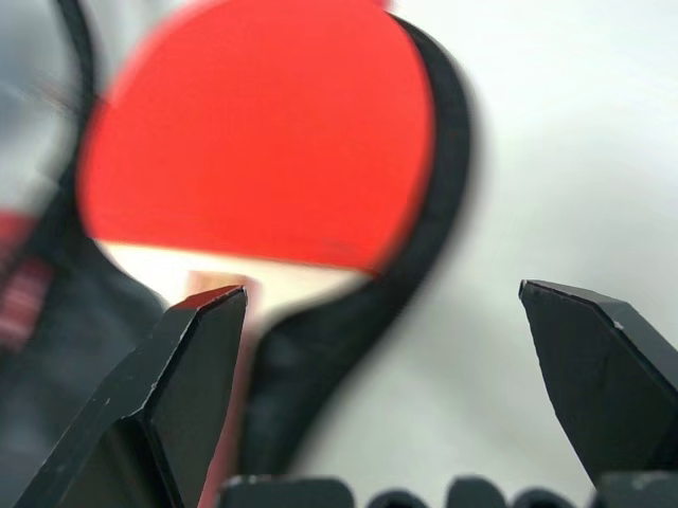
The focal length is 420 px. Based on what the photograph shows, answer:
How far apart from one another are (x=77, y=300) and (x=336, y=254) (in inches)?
5.40

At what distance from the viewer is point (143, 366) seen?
2.52 inches

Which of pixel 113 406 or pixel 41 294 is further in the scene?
pixel 41 294

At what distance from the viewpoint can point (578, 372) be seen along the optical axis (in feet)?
0.26

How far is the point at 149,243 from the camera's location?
18.4 centimetres

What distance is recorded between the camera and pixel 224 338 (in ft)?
0.28

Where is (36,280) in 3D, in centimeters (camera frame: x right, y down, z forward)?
(-15.3, 1.4, 21.4)

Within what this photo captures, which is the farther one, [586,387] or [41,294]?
[41,294]

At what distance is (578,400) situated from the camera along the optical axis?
0.08 m

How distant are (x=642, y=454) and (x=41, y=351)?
23.8cm

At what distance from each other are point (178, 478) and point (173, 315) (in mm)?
27

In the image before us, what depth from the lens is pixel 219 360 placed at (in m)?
0.08

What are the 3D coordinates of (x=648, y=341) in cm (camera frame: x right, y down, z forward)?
(5.1, 1.4, 6.7)

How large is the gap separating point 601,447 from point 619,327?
21mm

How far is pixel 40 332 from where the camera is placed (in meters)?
0.21

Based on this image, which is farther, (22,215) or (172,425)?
(22,215)

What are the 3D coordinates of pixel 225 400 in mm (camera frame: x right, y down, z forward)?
(-22, 30, 85)

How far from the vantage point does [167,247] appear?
0.598 feet

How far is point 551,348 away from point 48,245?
237 millimetres

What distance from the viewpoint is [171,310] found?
0.08 meters
